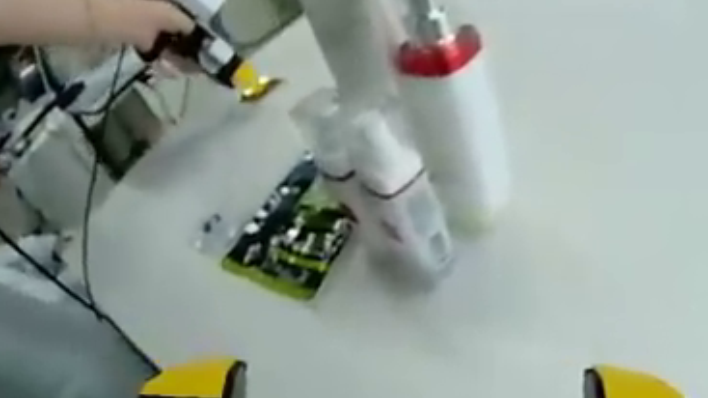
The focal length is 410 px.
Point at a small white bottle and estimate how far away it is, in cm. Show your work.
Pixel: (400, 196)
Opposite edges: (368, 208), (428, 183)
Span in the image = √((428 - 368)² + (208 - 183)²) = 65 px
Actual span ≈ 3.4 cm
Distance = focal length · actual span / span in the image = 410 · 3.4 / 65 = 21.4 cm
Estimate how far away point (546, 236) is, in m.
0.243
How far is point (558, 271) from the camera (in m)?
0.222
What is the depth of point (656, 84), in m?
0.318
